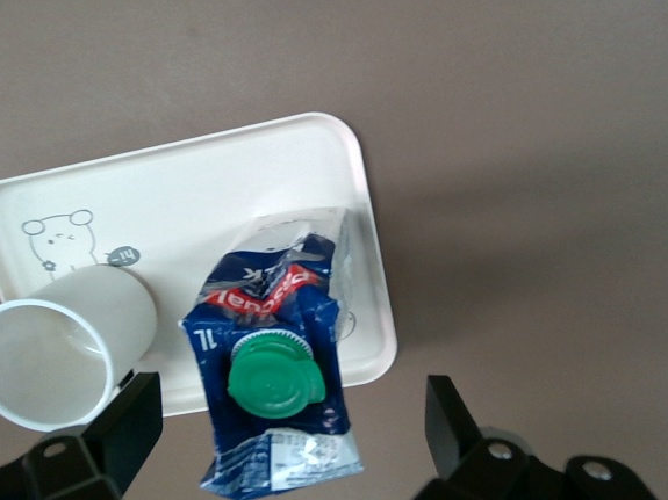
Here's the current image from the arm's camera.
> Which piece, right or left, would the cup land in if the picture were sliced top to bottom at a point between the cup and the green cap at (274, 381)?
left
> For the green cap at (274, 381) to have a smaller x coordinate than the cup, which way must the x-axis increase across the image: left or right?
left
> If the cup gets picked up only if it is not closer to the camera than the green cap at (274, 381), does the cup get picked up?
yes
